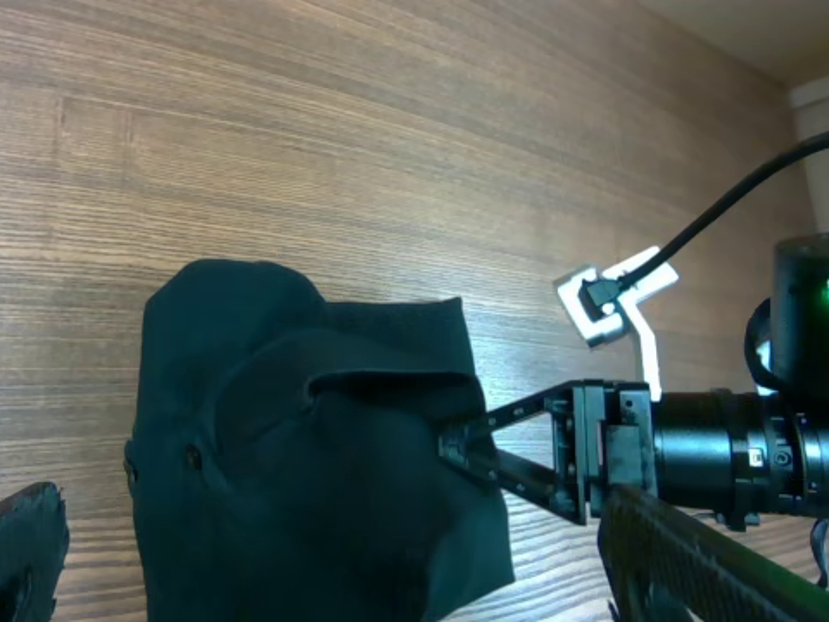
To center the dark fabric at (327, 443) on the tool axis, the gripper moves 6 mm to the left and 137 mm down.
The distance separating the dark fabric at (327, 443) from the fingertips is 231 mm.
